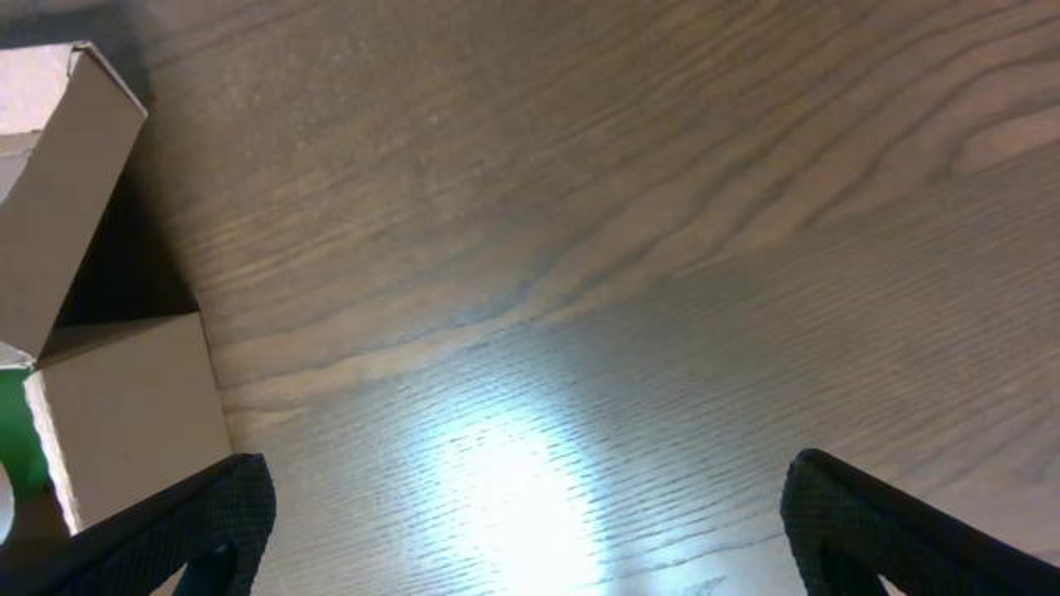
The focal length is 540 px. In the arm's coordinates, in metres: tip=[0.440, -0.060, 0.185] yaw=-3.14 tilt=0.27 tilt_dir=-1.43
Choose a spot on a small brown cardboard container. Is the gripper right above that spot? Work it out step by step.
Small brown cardboard container: pixel (123, 399)
Where the gripper would land: (541, 303)
Offset right in the picture ≈ -0.182 m
Offset up in the picture ≈ -0.034 m
Picture right, in the arm's axes = (cos(yaw), sin(yaw)) = (cos(-3.14), sin(-3.14)) = (-1.000, -0.002)
Picture up, in the arm's axes = (-sin(yaw), cos(yaw)) = (0.002, -1.000)
Move = offset right · picture right + offset up · picture up = -0.182 · (-1.000, -0.002) + (-0.034) · (0.002, -1.000) = (0.182, 0.034) m
Target = tip + move = (0.440, -0.060) + (0.182, 0.034) = (0.622, -0.026) m
Distance to move = √(0.182² + 0.034²) = 0.185 m
Lined up (within 0.02 m)? 0.185 ≥ 0.02, so no
